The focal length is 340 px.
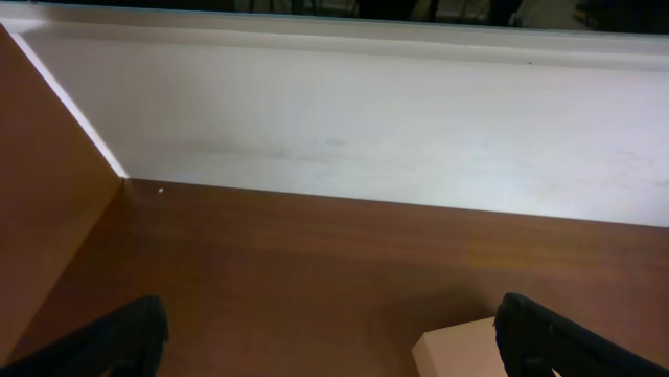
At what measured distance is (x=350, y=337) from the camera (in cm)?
60.2

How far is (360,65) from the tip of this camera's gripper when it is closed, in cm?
49.6

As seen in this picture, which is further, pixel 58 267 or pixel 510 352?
pixel 58 267

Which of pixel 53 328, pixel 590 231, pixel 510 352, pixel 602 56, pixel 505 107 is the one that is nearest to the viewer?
pixel 510 352

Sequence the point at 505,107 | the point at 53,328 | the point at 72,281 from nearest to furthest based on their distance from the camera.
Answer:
the point at 505,107 < the point at 53,328 < the point at 72,281

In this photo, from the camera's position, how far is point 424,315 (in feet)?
2.06

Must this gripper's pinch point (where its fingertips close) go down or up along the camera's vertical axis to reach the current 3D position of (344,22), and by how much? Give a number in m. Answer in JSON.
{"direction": "up", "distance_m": 0.279}

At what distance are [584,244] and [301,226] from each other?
0.62m

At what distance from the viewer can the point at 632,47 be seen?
467mm

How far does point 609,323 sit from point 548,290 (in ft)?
0.36

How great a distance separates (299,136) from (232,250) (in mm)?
278

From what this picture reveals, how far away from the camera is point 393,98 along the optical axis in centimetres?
57.6

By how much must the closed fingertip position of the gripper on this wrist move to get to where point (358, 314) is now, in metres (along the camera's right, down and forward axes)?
(0.041, 0.198, 0.533)

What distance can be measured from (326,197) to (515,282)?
436 millimetres

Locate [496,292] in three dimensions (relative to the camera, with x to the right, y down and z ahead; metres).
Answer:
(0.311, 0.201, 0.657)

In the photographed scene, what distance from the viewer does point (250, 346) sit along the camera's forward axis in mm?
592

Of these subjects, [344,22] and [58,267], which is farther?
[58,267]

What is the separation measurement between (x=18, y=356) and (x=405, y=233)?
2.429 feet

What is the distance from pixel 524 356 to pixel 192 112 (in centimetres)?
68.2

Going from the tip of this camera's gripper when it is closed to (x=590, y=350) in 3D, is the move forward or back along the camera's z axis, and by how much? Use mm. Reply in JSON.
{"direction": "back", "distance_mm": 33}

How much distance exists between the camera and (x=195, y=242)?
28.58 inches

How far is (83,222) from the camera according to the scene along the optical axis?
28.67 inches

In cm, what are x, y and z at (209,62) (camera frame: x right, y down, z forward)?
(-21.0, -21.1, 56.1)

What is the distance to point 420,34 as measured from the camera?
0.49 m

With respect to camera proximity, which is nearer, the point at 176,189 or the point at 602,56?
the point at 602,56

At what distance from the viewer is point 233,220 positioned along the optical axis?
0.76 metres

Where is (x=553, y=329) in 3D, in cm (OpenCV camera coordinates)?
(4.7, 3.0, 7.2)
